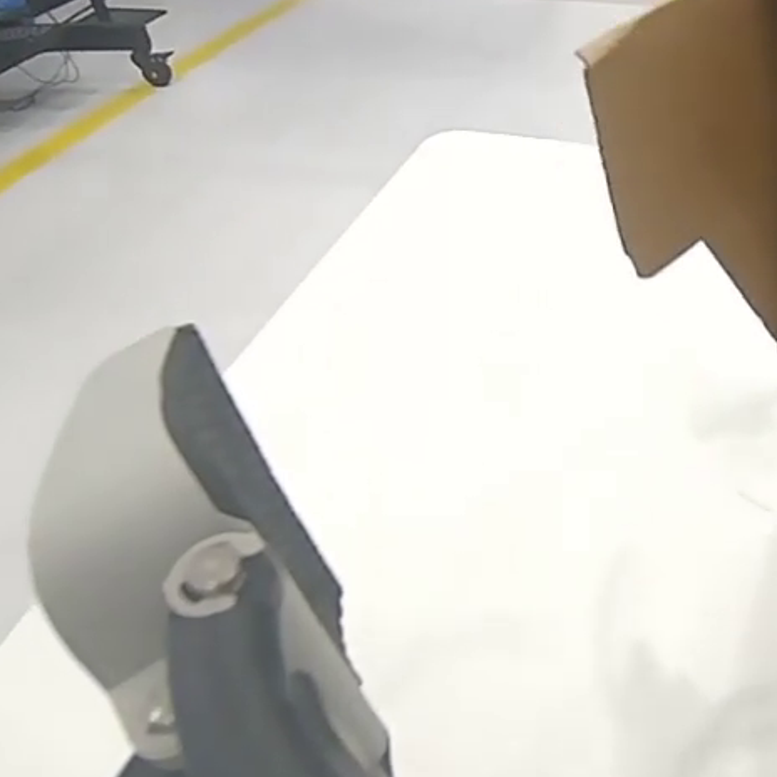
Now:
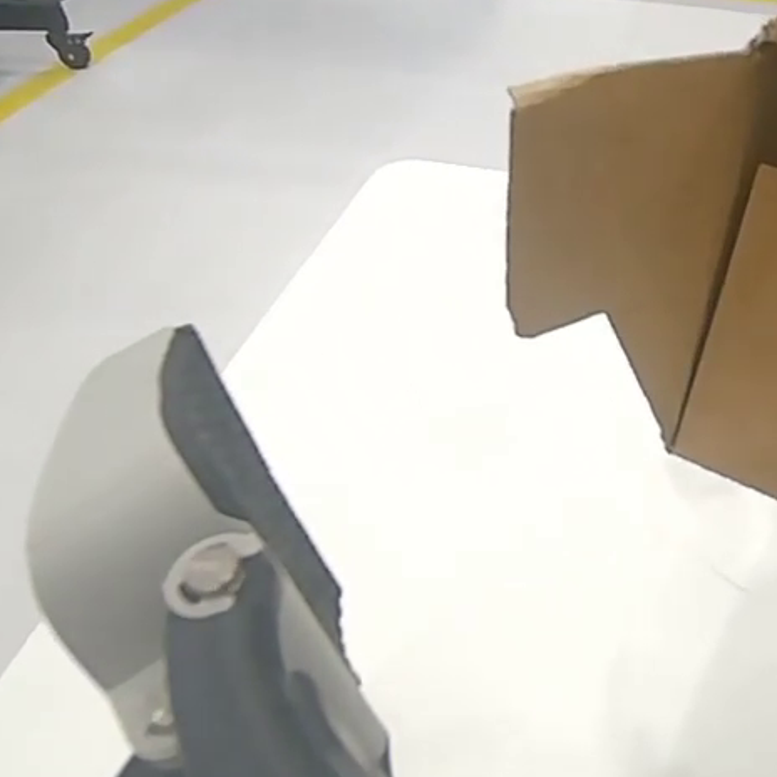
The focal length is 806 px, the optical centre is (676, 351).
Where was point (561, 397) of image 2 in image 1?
[599, 351]
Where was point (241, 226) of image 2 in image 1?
[309, 228]
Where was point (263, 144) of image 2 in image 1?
[331, 152]
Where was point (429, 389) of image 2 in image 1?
[469, 328]
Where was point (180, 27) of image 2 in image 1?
[254, 46]
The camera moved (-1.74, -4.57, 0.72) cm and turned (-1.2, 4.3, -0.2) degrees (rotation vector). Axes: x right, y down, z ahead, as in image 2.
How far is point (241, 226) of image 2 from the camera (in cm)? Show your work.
Match in image 1: (309, 228)
Lens distortion: small
Corrected for the turn = (309, 228) rotated by (1.2, -4.3, 0.2) degrees = (232, 204)
Shift in y = 204 − 226 = -22 px
Pixels from centre = 204 − 351 = -147 px
Depth = (focal length × move down − pixels from centre × move ahead) ÷ shift = (806 × (-4.57) − (-147) × 0.72) ÷ (-22) = (-3683.42 − (-105.84)) ÷ (-22) = -3577.58 ÷ (-22) = 162.6 cm
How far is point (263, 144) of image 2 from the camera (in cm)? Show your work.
Match in image 1: (331, 152)
Lens distortion: small
Corrected for the turn = (331, 152) rotated by (1.2, -4.3, 0.2) degrees = (255, 125)
Shift in y = 125 − 144 = -19 px
Pixels from centre = 125 − 351 = -226 px
Depth = (focal length × move down − pixels from centre × move ahead) ÷ shift = (806 × (-4.57) − (-226) × 0.72) ÷ (-19) = (-3683.42 − (-162.72)) ÷ (-19) = -3520.7 ÷ (-19) = 185.3 cm
